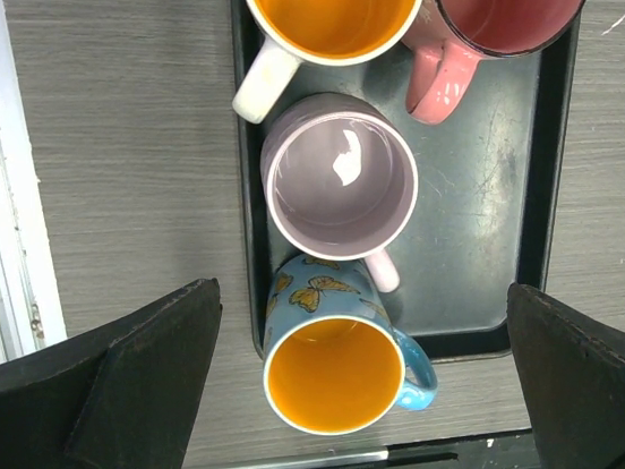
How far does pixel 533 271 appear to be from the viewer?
1.296 ft

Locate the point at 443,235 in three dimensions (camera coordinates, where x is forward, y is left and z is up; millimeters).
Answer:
(396, -108, 0)

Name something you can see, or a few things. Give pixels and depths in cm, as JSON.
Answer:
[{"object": "lilac cup", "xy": [341, 187], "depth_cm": 37.4}, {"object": "blue cup", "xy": [335, 373], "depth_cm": 34.5}, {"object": "patterned white cup", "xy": [332, 1], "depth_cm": 33.0}]

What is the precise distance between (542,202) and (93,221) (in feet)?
1.131

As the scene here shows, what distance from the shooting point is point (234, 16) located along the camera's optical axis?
0.318 meters

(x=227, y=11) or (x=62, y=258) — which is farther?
(x=62, y=258)

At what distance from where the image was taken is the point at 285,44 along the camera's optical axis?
23.1cm

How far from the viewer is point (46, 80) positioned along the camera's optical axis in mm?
345

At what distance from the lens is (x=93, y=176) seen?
1.202ft

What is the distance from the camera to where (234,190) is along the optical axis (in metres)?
0.375

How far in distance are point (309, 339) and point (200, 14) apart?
0.799 ft

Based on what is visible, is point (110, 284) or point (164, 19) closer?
point (164, 19)

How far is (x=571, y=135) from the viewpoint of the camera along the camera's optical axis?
1.233 ft

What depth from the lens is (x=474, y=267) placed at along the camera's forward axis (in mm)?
407

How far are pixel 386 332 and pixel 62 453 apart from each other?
22.6 cm

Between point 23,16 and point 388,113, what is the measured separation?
0.248 metres

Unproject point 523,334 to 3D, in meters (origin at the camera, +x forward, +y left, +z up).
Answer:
(0.127, -0.057, -0.027)
